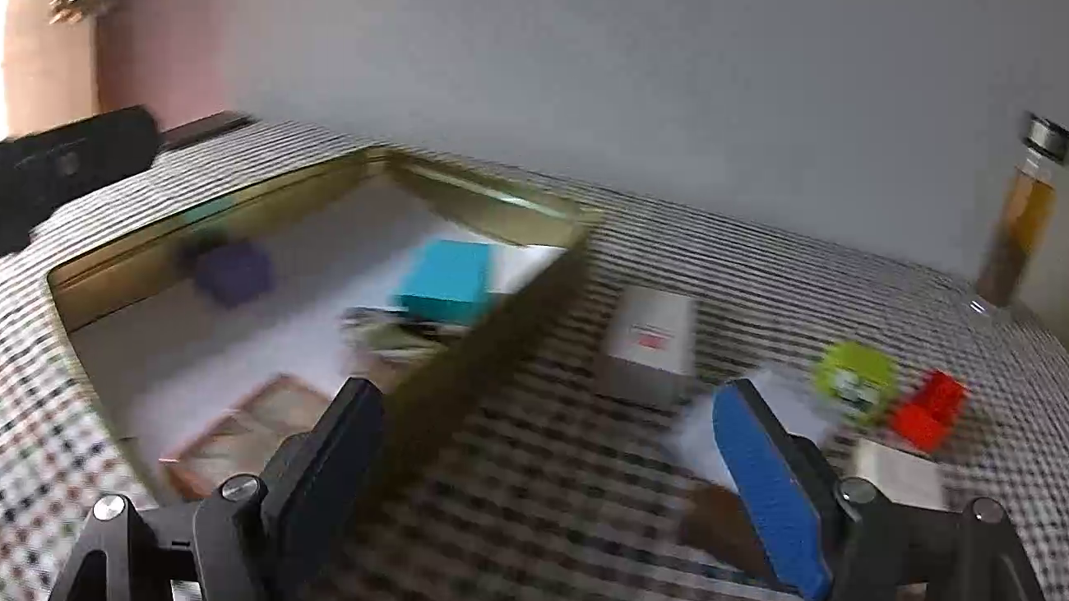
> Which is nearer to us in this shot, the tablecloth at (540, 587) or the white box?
the tablecloth
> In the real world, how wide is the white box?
4.9 centimetres
